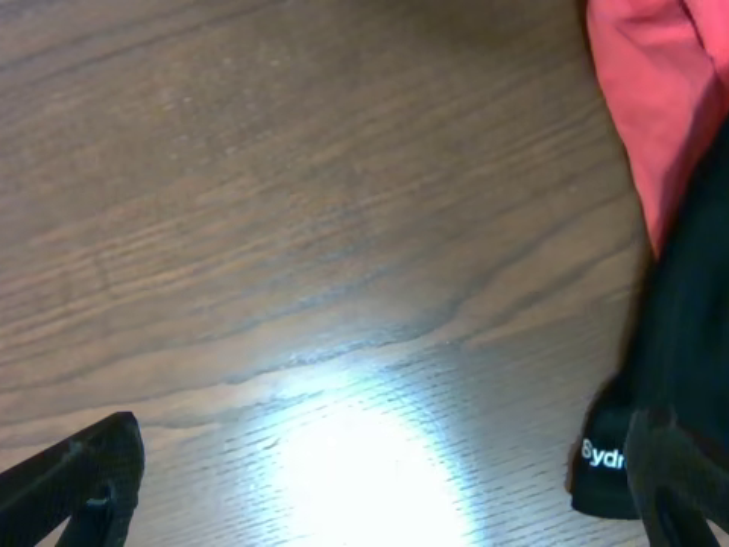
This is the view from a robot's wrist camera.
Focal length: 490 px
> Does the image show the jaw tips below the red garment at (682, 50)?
yes
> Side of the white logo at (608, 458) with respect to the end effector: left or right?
right
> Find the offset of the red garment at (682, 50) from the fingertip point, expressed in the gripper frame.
13.7 centimeters to the right, 7.0 centimeters up, 17.3 centimeters forward
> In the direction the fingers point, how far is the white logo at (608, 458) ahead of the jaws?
11.8 centimeters
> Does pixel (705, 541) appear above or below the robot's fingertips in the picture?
below
